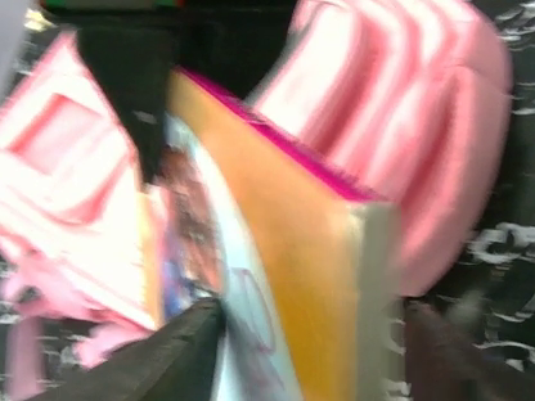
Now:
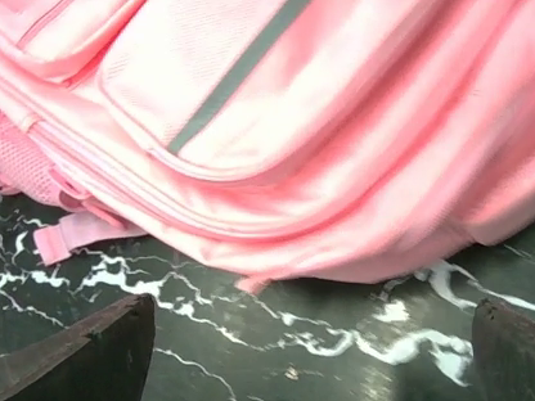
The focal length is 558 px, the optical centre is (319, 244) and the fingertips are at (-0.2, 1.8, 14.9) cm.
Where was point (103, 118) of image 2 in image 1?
[109, 244]
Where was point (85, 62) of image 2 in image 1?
[92, 203]
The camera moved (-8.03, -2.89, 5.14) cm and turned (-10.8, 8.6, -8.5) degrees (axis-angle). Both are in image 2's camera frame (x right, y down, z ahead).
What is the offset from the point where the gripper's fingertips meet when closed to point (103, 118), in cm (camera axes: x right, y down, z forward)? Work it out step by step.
Same point in image 1: (109, 244)
Lens distortion: small
With the camera's turn undone = (109, 244) rotated by (10.8, -8.6, 8.5) degrees = (11, 93)
Disparity in x = 11 − 103 = -92 px
Pixels from centre = 11 − 319 = -308 px
Depth = (focal length × move right − pixels from centre × move ahead) ÷ disparity = (558 × (-8.03) − (-308) × 5.14) ÷ (-92) = (-4480.74 − (-1583.12)) ÷ (-92) = -2897.62 ÷ (-92) = 31.5 cm
Right of the camera = (x − centre x) × depth ÷ focal length = (103 − 319) × 31.5 ÷ 558 = -12.2 cm
Down from the camera = (y − centre y) × depth ÷ focal length = (118 − 244) × 31.5 ÷ 558 = -7.1 cm
Offset = (right, down, depth) − fingertips = (-12.2, -7.1, 31.5) − (-0.2, 1.8, 14.9) = (-12.0, -8.9, 16.6) cm
Between the fingers? no
